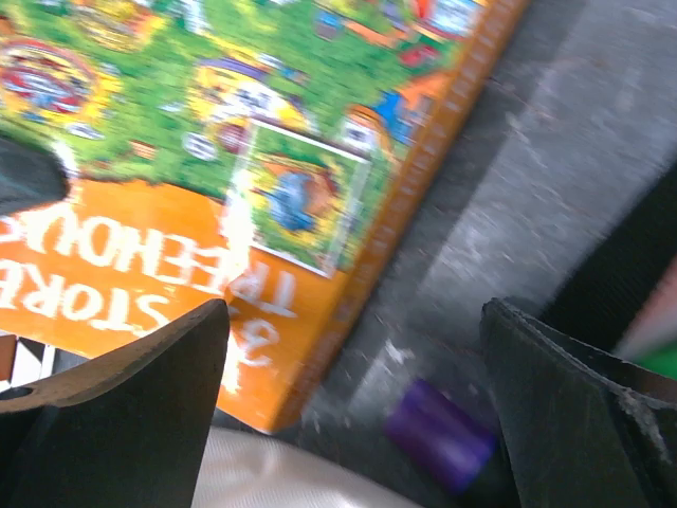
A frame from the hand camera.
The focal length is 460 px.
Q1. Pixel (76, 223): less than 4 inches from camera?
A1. No

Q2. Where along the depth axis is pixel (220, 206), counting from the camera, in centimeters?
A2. 14.7 centimeters, roughly.

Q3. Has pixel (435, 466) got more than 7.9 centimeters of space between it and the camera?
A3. Yes

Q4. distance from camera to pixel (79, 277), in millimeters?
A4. Estimated at 161 millimeters.

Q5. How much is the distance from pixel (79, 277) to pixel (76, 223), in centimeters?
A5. Best guess: 1.9 centimeters.

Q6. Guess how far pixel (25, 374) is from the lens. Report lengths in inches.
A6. 13.1 inches or so.

